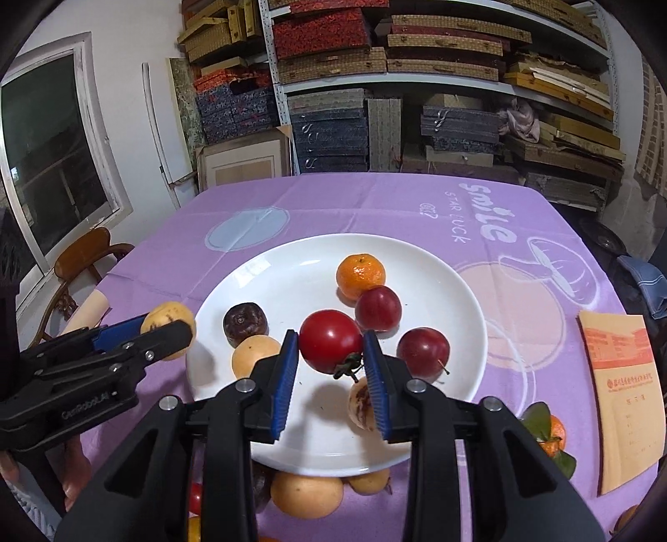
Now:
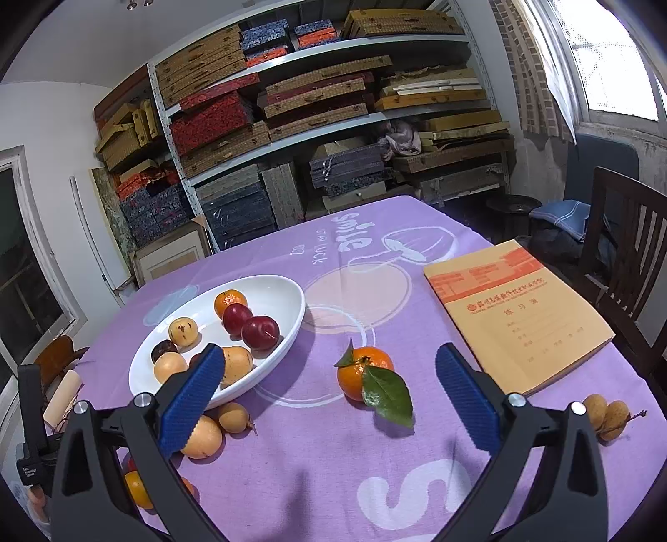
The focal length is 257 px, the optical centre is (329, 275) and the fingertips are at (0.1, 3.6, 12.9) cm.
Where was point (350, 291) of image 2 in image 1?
[507, 303]
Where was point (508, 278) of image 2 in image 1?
[634, 361]
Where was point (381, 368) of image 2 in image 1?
[566, 453]
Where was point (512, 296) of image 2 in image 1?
[633, 384]
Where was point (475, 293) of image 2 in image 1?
[614, 367]
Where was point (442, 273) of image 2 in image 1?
[594, 328]
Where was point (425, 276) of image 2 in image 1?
[580, 323]
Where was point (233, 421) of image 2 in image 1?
[371, 486]
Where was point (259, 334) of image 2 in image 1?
[430, 362]
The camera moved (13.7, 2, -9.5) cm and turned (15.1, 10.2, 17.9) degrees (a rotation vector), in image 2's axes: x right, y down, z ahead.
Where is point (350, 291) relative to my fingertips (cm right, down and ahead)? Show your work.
In image 1: (507, 303)
Lens distortion: too large to triangulate
Depth ~ 35.1 cm
Right of the camera = (x - centre x) * depth / focal length = (350 - 329) * 35.1 / 257 = 2.9 cm
Down from the camera = (y - centre y) * depth / focal length = (291 - 275) * 35.1 / 257 = 2.2 cm
From the fingertips = (right, down, depth) - fingertips = (2.9, 2.2, 35.1) - (0.1, 3.6, 12.9) = (2.8, -1.4, 22.2) cm
Between the fingers? no
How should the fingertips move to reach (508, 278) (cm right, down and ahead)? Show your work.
In image 1: (634, 361)
Lens distortion: too large to triangulate
Depth ~ 25.2 cm
Right of the camera ~ 21.5 cm
Down from the camera ~ 0.4 cm
From the fingertips = (right, down, depth) - fingertips = (21.5, 0.4, 25.2) - (0.1, 3.6, 12.9) = (21.4, -3.2, 12.3) cm
Between the fingers? no
